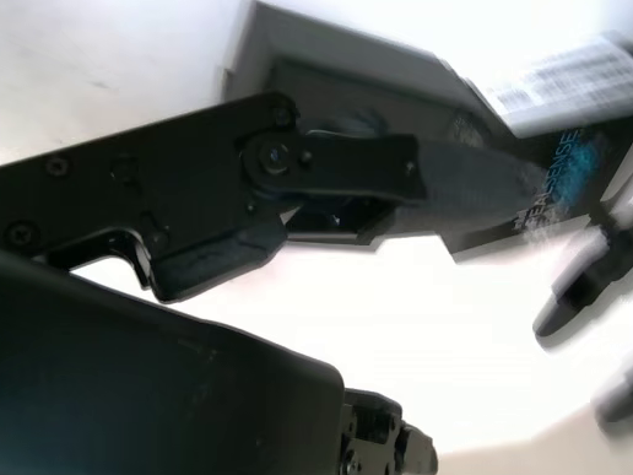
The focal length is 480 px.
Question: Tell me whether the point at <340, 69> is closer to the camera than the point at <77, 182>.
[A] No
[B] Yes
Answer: [A]

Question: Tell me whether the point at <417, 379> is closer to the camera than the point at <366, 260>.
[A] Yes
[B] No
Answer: [B]

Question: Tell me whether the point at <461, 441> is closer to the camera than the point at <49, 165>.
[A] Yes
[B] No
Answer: [B]

